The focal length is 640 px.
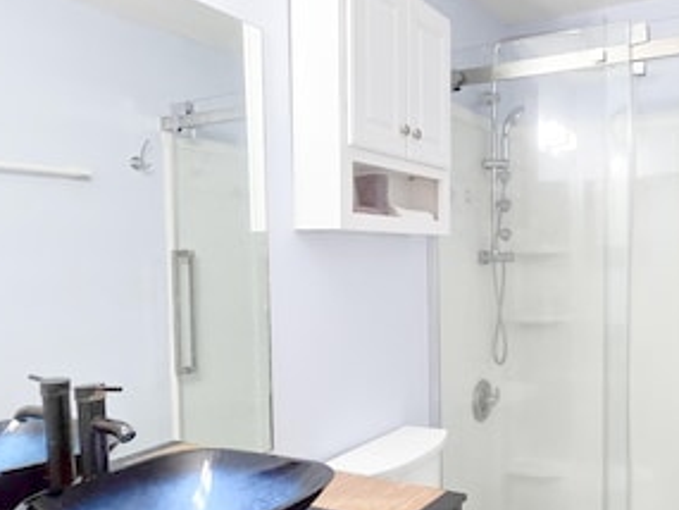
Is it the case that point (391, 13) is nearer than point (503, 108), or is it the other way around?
point (391, 13)

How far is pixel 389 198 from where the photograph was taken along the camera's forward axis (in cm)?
200

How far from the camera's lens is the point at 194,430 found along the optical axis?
1.55m

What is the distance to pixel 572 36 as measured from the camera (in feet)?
7.60

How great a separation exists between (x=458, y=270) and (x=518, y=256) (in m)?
0.28

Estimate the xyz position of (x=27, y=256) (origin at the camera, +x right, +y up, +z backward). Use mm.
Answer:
(-533, -10, -1272)

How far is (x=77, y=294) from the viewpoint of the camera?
4.42 feet

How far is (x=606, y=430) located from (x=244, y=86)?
1.77 m

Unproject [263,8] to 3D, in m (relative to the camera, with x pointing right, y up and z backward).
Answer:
(-0.17, 0.62, -1.76)

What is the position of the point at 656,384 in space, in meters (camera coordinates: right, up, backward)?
(1.39, -0.56, -2.54)

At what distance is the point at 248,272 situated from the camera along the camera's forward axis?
5.62ft

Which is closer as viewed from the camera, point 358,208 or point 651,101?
point 358,208

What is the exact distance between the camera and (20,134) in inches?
50.4

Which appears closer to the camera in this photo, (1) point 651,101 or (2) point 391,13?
(2) point 391,13

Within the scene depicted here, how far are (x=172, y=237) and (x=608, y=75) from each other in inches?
66.7

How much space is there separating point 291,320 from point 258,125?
527 millimetres

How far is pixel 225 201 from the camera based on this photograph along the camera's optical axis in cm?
165

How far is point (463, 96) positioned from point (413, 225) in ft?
2.58

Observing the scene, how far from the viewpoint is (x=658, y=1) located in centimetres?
261

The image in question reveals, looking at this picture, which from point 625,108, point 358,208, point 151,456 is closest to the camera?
point 151,456

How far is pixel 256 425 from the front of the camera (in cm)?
170

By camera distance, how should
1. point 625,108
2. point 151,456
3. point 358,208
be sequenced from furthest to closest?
point 625,108 → point 358,208 → point 151,456

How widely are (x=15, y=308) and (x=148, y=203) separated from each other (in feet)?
1.09
